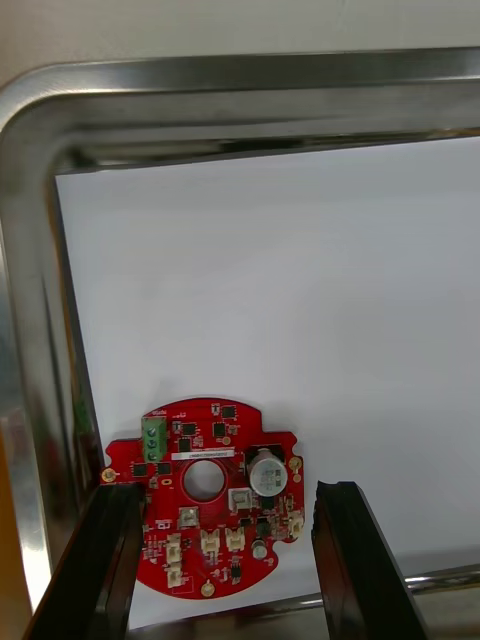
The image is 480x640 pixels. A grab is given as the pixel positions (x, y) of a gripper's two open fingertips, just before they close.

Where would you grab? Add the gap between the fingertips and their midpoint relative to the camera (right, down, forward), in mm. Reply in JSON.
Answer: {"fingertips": [[223, 482], [304, 450]], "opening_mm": 39, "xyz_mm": [15, 70, 174]}

